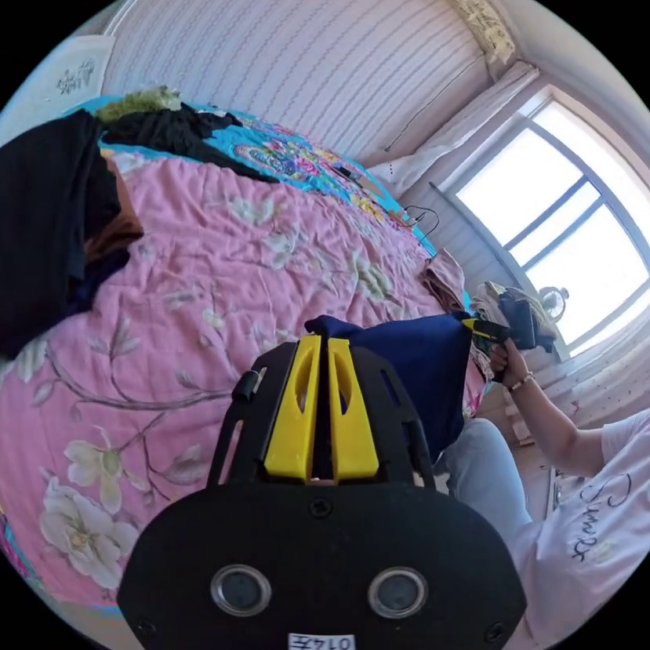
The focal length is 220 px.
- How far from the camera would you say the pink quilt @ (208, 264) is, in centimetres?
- About 31.8 cm
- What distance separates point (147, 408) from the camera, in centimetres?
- About 17.6 cm
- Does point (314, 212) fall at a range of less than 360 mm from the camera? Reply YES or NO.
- NO
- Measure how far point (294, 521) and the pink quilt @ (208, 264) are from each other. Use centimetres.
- About 36.0 cm
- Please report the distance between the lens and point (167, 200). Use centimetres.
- About 32.7 cm
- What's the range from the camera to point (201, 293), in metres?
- About 0.286 m
